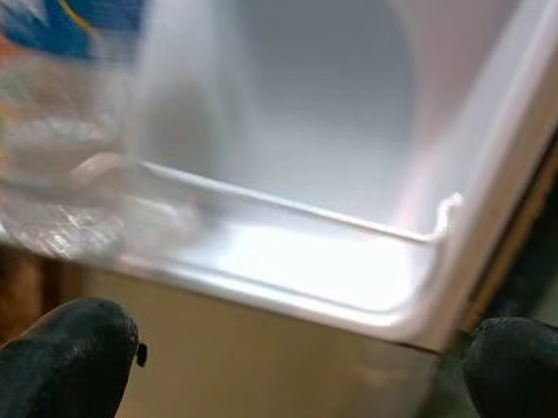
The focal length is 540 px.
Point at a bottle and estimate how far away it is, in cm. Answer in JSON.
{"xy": [71, 19], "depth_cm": 23.0}
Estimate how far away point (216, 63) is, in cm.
29.3
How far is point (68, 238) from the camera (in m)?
0.287
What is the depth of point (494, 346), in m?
0.092
